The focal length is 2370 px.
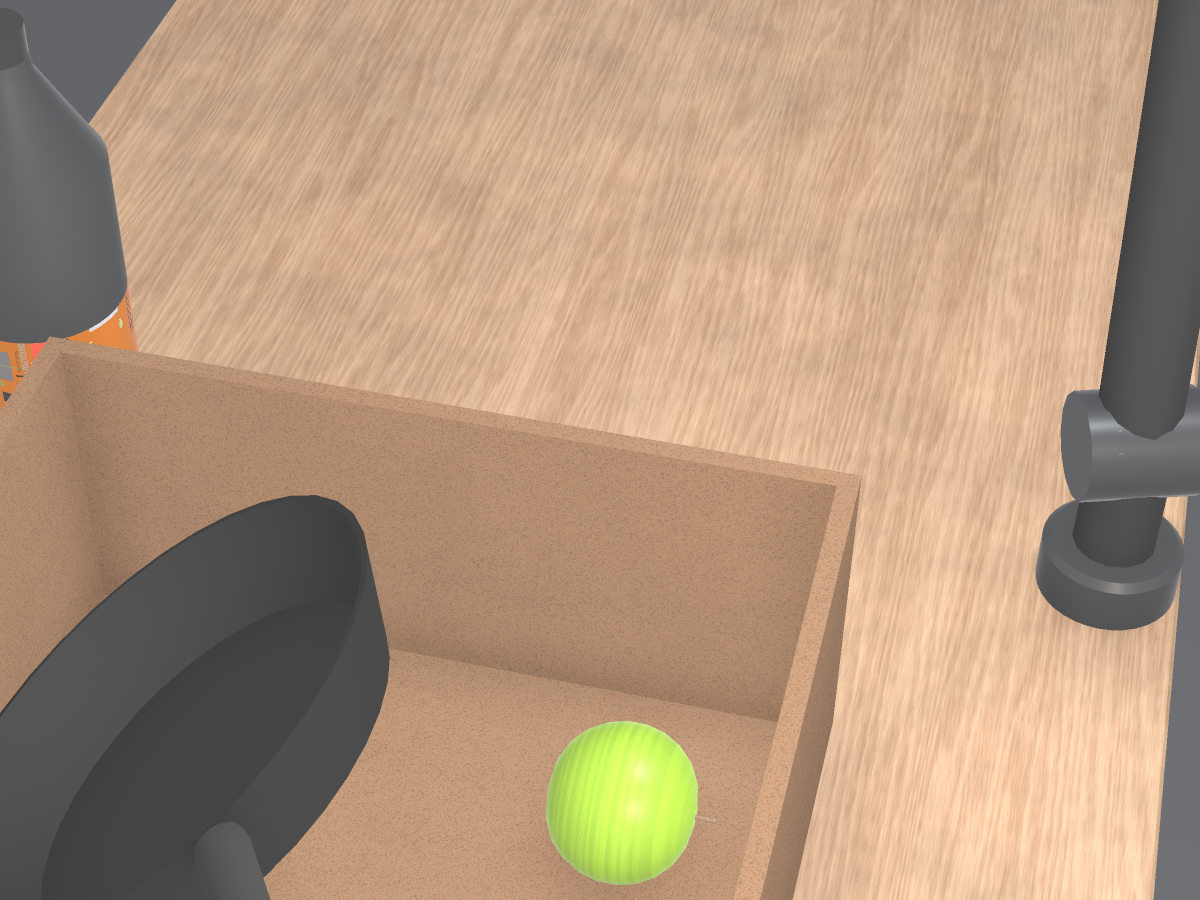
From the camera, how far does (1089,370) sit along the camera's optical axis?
140.9 centimetres

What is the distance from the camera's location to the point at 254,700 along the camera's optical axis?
102.7cm

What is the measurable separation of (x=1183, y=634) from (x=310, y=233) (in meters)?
1.100

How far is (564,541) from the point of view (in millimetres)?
1148

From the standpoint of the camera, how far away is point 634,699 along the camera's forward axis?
1.207m

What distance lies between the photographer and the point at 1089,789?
1.170 m

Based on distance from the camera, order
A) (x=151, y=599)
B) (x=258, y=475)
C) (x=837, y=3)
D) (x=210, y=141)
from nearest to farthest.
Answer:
(x=151, y=599) → (x=258, y=475) → (x=210, y=141) → (x=837, y=3)

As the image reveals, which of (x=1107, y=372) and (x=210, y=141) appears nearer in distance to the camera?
(x=1107, y=372)

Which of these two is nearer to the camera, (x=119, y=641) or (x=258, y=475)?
(x=119, y=641)

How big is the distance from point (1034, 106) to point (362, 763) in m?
0.721

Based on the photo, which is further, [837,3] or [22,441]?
[837,3]

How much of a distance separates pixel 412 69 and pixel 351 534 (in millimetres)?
706

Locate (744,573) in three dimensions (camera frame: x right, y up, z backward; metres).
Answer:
(0.069, -0.059, -1.133)

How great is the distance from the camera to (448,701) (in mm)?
1204

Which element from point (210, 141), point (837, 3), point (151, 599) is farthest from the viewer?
point (837, 3)

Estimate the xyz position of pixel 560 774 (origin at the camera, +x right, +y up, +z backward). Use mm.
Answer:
(-18, -149, -1090)

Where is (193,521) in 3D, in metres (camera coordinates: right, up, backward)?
(-0.206, -0.036, -1.203)

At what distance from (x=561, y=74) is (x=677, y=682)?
586 millimetres

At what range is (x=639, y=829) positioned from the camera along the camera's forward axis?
3.517ft

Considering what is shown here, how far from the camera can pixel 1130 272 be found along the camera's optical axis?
3.722 ft

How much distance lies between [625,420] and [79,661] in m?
0.395

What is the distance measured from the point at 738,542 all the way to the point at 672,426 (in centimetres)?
25.5

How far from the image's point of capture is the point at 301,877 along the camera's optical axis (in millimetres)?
1121
